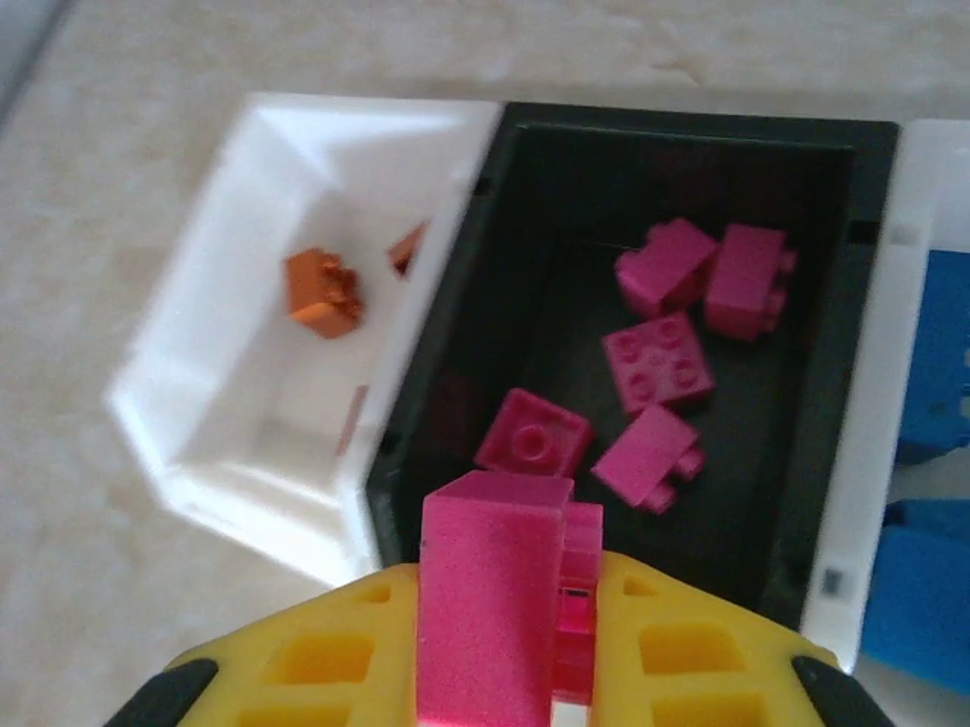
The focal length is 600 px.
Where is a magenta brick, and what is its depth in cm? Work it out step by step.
Pixel: (746, 296)
Edge pixels: (734, 337), (764, 229)
Span in the image = √((764 − 734)² + (337 − 229)²) = 112 px
True span ≈ 4.0 cm
Distance = focal length × true span / span in the image = 600 × 4.0 / 112 = 21.4 cm
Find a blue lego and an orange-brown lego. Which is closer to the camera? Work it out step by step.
Blue lego: at (934, 427), depth ≈ 17.2 cm
Orange-brown lego: at (325, 303), depth ≈ 26.6 cm
Compare the depths: 17.2 < 26.6
Answer: blue lego
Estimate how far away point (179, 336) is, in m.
0.242
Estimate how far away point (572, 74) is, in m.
0.299
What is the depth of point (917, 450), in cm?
17.9
